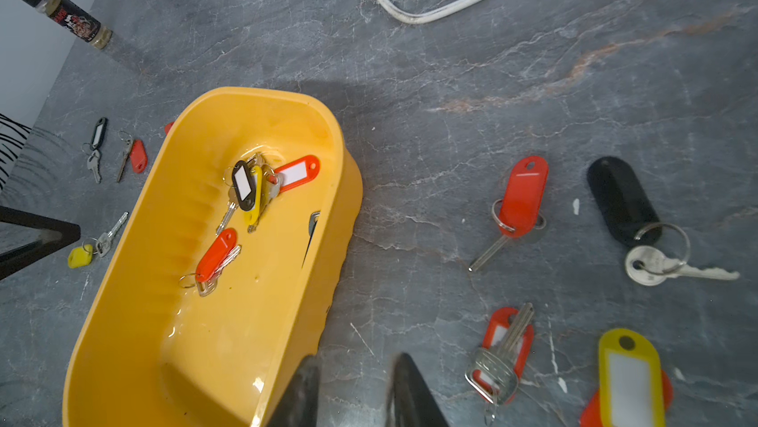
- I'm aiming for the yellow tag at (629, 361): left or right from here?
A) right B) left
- A) right
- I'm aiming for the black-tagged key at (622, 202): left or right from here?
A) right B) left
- A) right
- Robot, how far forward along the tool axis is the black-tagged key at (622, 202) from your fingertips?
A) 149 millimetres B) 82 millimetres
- B) 82 millimetres
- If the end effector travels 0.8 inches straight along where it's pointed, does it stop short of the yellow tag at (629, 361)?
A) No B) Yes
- B) Yes
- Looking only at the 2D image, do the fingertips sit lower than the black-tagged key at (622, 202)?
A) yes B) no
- A) yes
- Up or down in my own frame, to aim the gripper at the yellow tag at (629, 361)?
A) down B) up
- A) down
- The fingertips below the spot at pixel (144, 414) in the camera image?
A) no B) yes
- A) no
